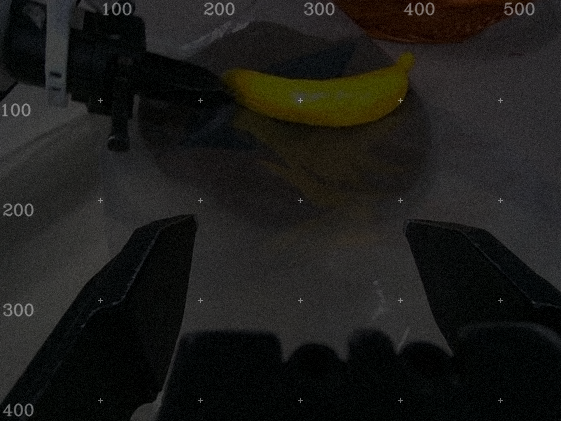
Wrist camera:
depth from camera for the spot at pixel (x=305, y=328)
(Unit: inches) 7.3
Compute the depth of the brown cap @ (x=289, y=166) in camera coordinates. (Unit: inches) 9.6
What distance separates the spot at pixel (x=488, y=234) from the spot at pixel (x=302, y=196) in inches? 6.1
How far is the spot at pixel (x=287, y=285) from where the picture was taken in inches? 7.9
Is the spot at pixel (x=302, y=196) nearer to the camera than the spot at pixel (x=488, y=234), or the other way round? spot at pixel (x=488, y=234)
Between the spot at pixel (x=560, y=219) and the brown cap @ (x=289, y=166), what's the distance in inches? 7.2
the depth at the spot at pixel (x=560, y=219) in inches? 8.8
